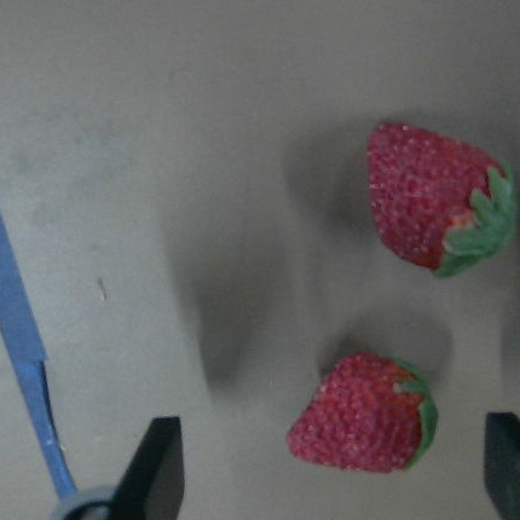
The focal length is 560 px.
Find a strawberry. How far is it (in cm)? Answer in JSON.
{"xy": [444, 200], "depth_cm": 12.0}
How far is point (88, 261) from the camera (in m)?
0.149
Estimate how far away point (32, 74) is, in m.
0.134
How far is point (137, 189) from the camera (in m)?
0.144
